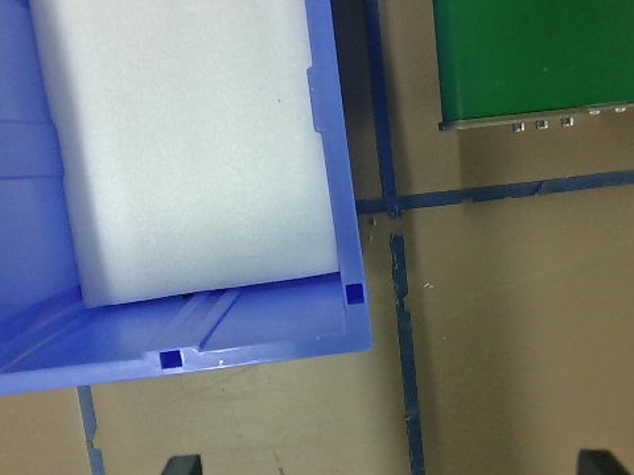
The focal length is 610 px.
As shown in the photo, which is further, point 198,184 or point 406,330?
point 406,330

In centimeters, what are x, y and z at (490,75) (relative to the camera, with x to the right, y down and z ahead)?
(9.9, -9.2, 34.5)

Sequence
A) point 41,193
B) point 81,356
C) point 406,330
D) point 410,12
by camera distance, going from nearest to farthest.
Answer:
1. point 81,356
2. point 41,193
3. point 410,12
4. point 406,330

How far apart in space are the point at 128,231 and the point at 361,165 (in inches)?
6.37

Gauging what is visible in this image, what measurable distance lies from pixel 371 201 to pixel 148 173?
15.1cm

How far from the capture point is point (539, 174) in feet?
1.378

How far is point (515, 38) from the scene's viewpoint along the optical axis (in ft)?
1.121

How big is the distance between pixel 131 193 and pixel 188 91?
75mm

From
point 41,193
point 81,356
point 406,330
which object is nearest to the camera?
point 81,356

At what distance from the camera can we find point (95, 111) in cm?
39.4

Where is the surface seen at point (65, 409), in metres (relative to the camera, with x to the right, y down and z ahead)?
(-0.189, 0.130, 0.464)

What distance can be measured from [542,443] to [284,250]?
0.243 meters

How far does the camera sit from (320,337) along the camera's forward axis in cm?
30.5

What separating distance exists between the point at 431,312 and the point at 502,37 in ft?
0.634

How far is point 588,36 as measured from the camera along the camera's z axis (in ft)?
1.110

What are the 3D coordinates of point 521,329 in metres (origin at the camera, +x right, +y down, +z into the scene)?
(0.148, 0.066, 0.436)

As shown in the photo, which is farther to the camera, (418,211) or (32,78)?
(418,211)

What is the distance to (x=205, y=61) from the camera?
388mm

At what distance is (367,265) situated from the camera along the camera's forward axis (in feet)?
1.428

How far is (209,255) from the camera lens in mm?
403

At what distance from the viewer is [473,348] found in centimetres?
44.0

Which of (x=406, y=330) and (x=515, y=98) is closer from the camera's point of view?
(x=515, y=98)

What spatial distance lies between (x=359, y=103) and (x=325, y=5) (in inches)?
5.68
